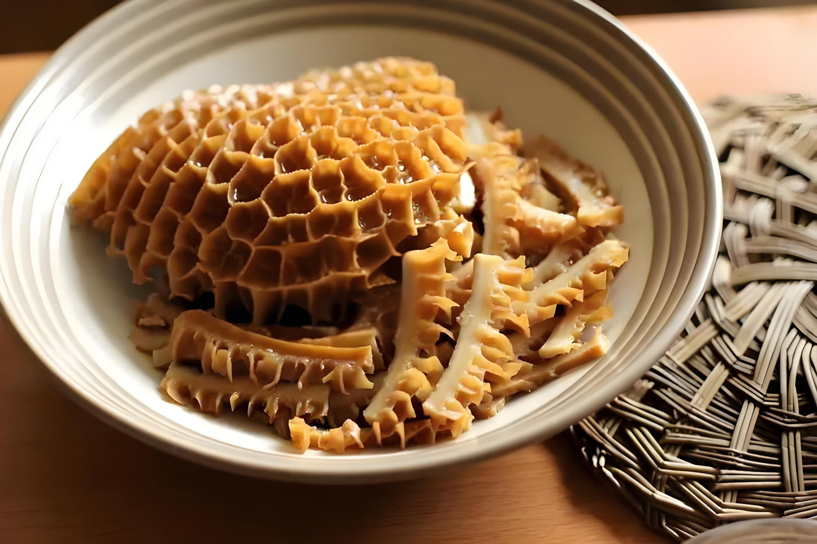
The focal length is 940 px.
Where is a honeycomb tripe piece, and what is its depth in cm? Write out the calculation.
Pixel: (282, 187)
Edge pixels: (80, 220), (462, 141)
Span in the image = √((462 − 80)² + (220 − 141)²) = 390 px
Actual span ≈ 11.1 cm
Depth = focal length × actual span ÷ span in the image = 940 × 11.1 ÷ 390 = 26.8 cm
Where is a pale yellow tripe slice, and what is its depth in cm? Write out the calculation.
Pixel: (414, 338)
Edge pixels: (389, 433), (440, 238)
Span in the image = √((440 − 389)² + (433 − 238)²) = 202 px
Actual span ≈ 5.4 cm
Depth = focal length × actual span ÷ span in the image = 940 × 5.4 ÷ 202 = 25.1 cm
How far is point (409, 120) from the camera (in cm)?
27.8
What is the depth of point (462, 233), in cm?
26.5
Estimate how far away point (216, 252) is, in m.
0.265
